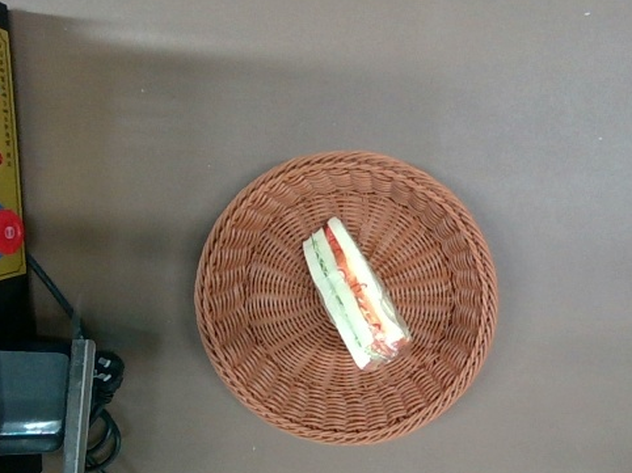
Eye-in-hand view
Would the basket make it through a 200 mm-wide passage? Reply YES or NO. NO
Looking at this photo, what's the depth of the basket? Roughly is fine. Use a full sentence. By my estimate, the basket is 540 mm from the camera.
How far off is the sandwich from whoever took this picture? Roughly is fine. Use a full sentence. The sandwich lies at roughly 454 mm from the camera.
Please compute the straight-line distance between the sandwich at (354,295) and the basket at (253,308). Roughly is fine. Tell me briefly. Straight-line distance, the sandwich to the basket: 142 mm.
